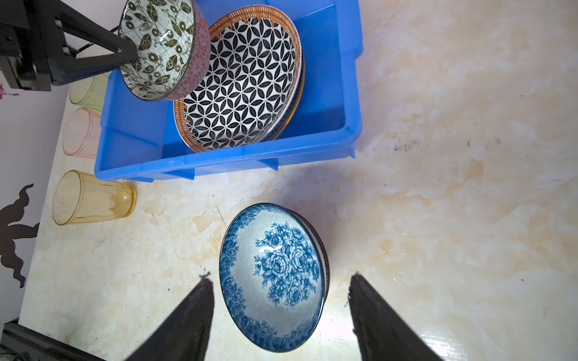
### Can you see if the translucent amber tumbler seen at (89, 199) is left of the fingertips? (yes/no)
Yes

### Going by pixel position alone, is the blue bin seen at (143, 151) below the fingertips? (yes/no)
No

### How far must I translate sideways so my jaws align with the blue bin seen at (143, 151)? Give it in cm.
23.2 centimetres to the left

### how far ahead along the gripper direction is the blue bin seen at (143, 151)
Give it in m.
0.268 metres

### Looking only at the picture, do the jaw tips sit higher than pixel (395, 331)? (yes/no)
Yes

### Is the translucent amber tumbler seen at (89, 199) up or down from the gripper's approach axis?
Down

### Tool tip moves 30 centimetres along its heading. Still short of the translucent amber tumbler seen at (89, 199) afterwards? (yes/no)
No

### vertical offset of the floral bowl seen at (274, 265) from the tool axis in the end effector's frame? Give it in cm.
10.6 centimetres down

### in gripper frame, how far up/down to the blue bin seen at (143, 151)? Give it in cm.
4.1 centimetres down

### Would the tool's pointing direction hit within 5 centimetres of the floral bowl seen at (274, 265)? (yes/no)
No

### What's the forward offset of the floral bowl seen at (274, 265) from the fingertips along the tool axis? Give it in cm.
9.9 centimetres

